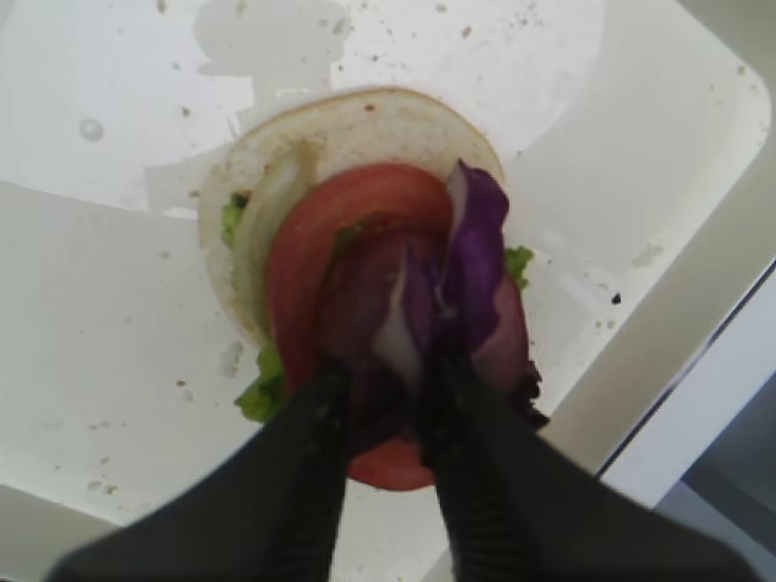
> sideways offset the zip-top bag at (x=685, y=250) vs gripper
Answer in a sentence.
I don't see any zip-top bag in this image.
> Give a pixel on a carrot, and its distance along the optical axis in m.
I don't see the carrot anywhere in the frame.
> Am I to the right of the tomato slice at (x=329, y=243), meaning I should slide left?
Yep
